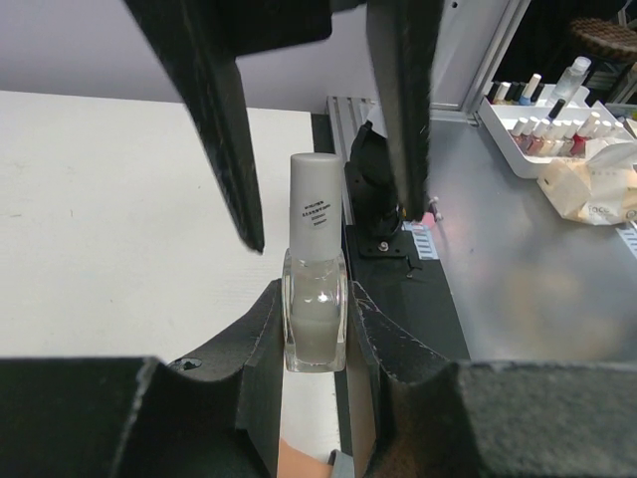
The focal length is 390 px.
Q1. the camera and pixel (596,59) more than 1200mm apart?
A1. yes

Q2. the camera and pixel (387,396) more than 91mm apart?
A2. no

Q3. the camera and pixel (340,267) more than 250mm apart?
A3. no

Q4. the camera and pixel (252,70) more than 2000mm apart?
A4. no

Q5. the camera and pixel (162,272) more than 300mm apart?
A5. yes

